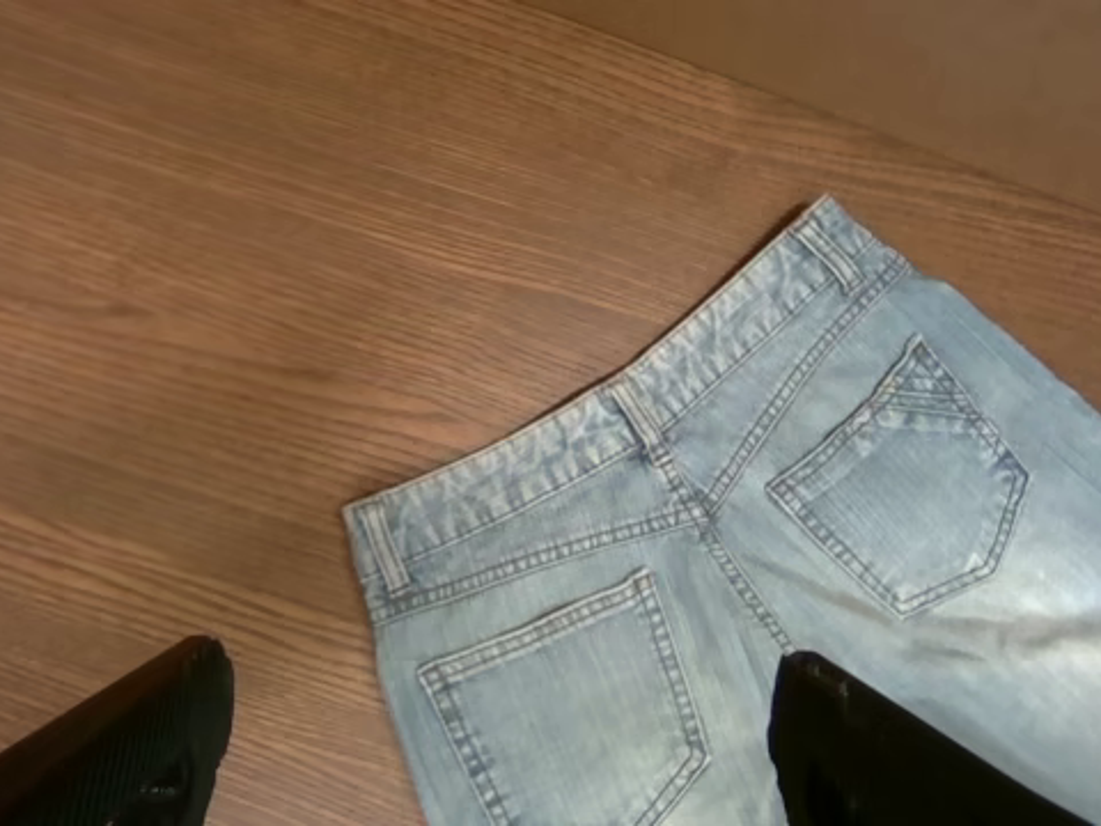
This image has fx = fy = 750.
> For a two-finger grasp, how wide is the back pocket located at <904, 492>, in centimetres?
about 12.1 cm
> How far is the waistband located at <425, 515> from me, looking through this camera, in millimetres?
about 407 mm
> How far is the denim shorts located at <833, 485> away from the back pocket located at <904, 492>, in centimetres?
about 4.4 cm
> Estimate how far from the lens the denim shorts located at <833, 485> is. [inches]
about 17.0 in
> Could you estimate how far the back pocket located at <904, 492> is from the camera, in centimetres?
about 43.4 cm
